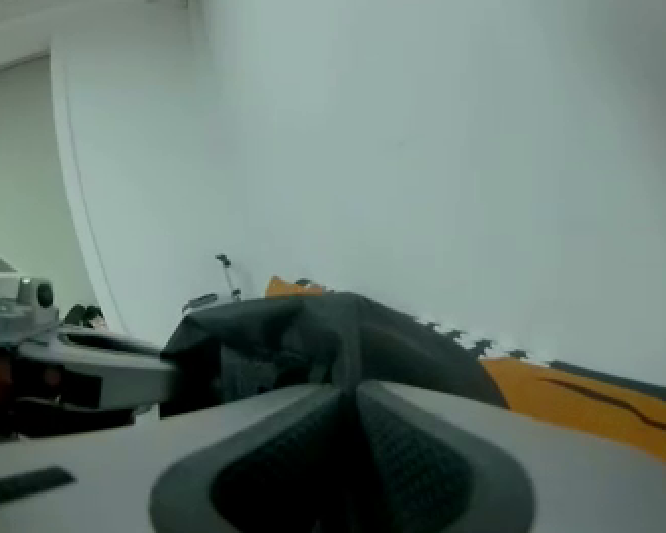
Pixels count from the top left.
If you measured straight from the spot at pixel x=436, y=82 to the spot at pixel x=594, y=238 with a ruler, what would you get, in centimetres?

32.0 centimetres

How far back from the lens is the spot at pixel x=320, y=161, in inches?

32.0 inches

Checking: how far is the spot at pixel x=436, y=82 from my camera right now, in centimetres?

40.7 centimetres

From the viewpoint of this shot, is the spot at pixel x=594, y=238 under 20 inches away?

Yep

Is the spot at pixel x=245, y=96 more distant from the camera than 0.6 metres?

Yep

